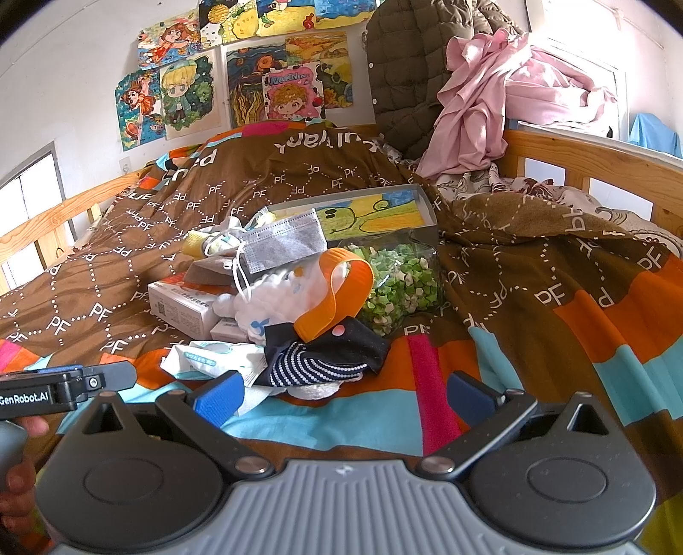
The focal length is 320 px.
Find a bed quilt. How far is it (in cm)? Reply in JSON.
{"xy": [533, 273], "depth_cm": 28.6}
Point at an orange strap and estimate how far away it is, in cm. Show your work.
Position in the image: (337, 294)
Edges: (322, 334), (353, 253)
Size in pixels = √((353 - 322)² + (334 - 253)²) = 87 px
Actual size ≈ 7.8 cm
Depth = focal length · actual size / size in pixels = 320 · 7.8 / 87 = 28.7 cm
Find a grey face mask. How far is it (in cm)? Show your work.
Position in the image: (281, 245)
Edges: (241, 257), (321, 228)
Size in pixels = √((321 - 241)² + (257 - 228)²) = 85 px
Actual size ≈ 9.2 cm
Depth = focal length · actual size / size in pixels = 320 · 9.2 / 85 = 34.6 cm
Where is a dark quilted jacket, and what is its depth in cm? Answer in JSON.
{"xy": [406, 64], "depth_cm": 77.5}
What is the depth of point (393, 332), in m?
0.341
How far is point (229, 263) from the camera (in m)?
0.322
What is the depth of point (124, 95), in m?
0.973
